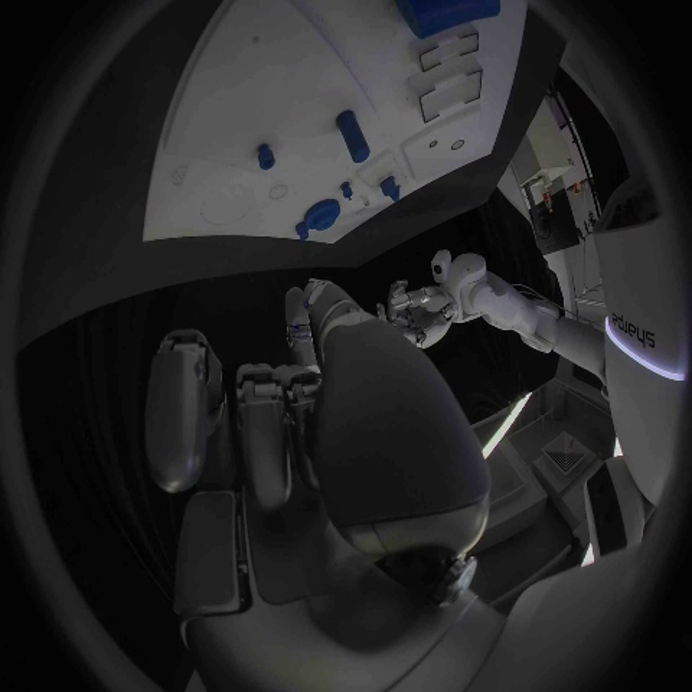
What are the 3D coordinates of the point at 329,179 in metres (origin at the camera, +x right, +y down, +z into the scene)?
(-0.015, -0.172, 0.216)

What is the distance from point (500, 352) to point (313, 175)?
1493 mm

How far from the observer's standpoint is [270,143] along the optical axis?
12.0cm

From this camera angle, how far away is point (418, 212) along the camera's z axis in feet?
1.517

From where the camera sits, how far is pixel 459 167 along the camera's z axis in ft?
0.884

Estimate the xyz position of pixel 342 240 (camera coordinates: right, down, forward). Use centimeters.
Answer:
(0.3, -21.3, 46.3)

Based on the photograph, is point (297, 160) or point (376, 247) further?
point (376, 247)

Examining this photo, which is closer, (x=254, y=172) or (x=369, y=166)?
(x=254, y=172)

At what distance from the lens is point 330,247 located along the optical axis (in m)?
0.479

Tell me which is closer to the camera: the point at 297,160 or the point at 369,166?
the point at 297,160

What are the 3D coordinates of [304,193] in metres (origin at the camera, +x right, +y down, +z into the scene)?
(-0.048, -0.161, 0.225)

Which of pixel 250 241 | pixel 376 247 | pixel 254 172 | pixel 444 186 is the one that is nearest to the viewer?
pixel 254 172

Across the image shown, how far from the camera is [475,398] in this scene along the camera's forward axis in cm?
113.0

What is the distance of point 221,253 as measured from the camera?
26.0 centimetres

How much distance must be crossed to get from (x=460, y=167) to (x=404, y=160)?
0.527 feet

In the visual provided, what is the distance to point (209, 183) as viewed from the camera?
0.134 meters

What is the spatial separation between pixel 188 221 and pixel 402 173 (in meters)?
0.303

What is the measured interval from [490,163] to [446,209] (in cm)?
23.3

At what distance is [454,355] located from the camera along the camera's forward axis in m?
1.015

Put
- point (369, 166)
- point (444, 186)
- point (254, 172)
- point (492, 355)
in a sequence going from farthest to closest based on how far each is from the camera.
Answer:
point (492, 355), point (444, 186), point (369, 166), point (254, 172)

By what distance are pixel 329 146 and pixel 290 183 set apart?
0.212ft

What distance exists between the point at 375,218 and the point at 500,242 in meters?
1.274

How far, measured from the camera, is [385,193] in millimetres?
258
